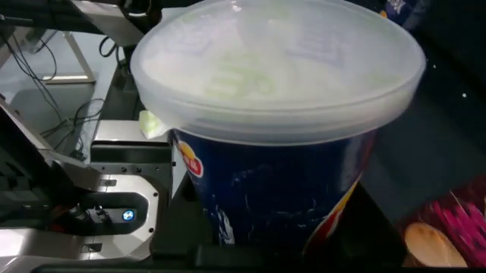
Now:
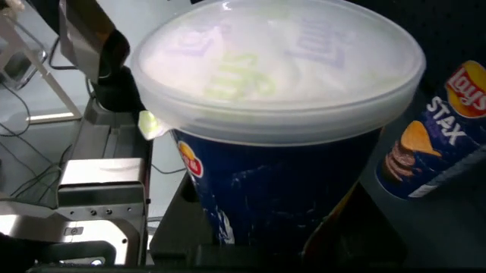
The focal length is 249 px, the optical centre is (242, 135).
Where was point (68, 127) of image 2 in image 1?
[82, 88]
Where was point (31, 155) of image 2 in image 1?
[49, 110]
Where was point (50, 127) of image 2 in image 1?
[66, 87]
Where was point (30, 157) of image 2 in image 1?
[48, 111]
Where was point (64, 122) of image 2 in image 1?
[79, 84]
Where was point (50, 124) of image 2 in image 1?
[67, 85]
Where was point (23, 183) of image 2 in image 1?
[42, 133]
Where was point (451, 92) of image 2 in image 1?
out of view
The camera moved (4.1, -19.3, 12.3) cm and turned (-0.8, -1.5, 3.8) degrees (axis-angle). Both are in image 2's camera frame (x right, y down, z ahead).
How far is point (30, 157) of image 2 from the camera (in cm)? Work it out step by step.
In image 1: (48, 111)
Lens distortion: small
With the camera's turn undone = (48, 111) rotated by (0.8, 1.5, -3.8) degrees = (57, 120)
Parallax in y = 120 - 157 = -37 px
Pixels from centre = 120 - 135 = -15 px
Depth = (focal length × move down - pixels from centre × move ahead) / parallax = (249 × (-19.3) - (-15) × 12.3) / (-37) = (-4805.7 - (-184.5)) / (-37) = -4621.2 / (-37) = 124.9 cm
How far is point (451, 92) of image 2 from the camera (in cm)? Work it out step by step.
In image 1: out of view, so can't triangulate
Depth by eye ≈ 22.2 cm
